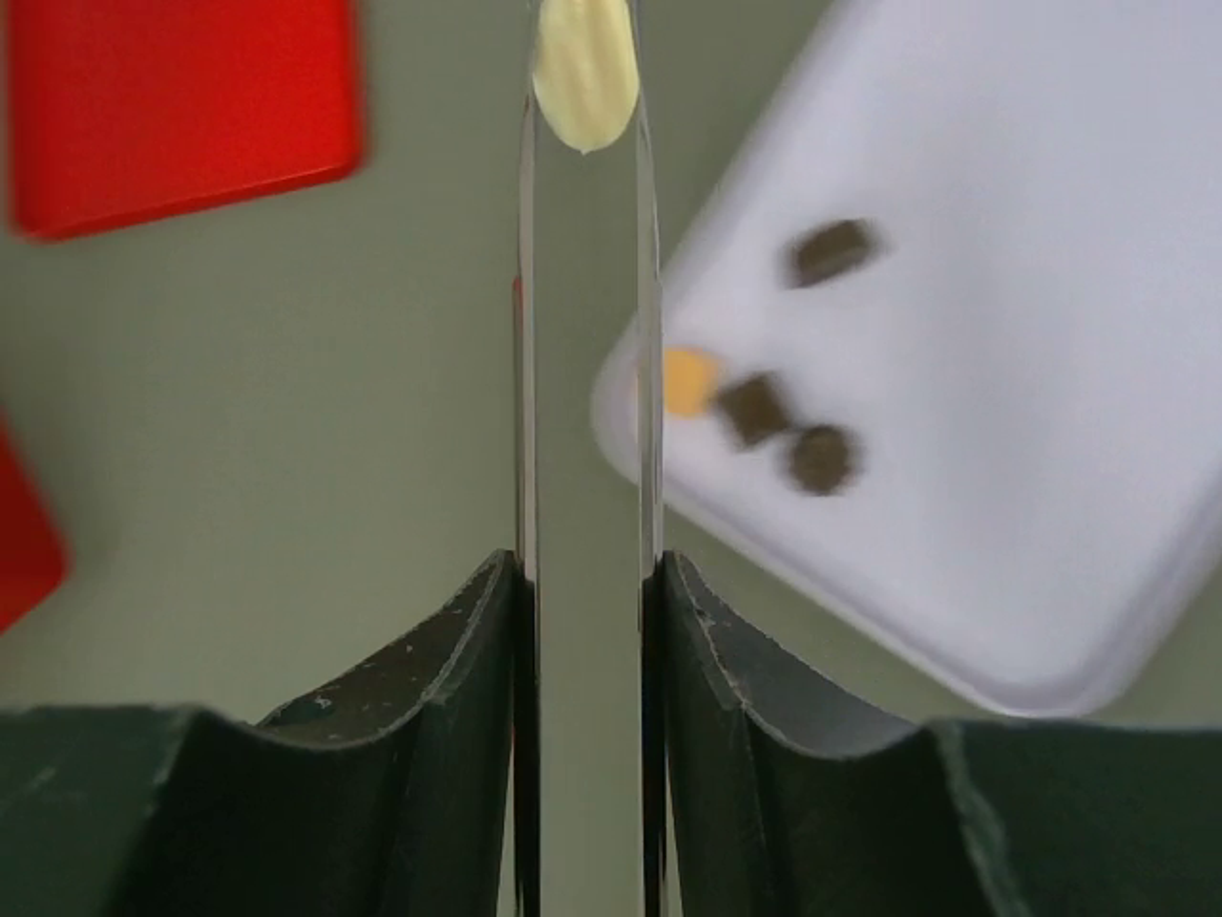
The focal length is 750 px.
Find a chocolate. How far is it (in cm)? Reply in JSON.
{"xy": [833, 249], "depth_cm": 28.8}
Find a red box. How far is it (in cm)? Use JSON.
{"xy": [155, 109], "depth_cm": 37.9}
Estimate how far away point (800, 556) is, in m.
0.30
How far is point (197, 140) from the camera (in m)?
0.37
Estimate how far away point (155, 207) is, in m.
0.37
